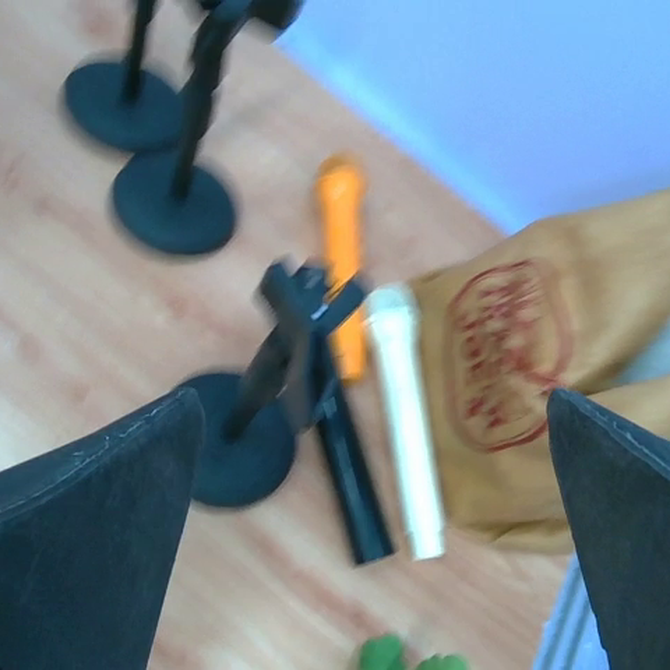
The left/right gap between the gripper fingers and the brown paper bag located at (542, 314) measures 12 cm right.
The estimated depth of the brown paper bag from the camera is 45 cm.
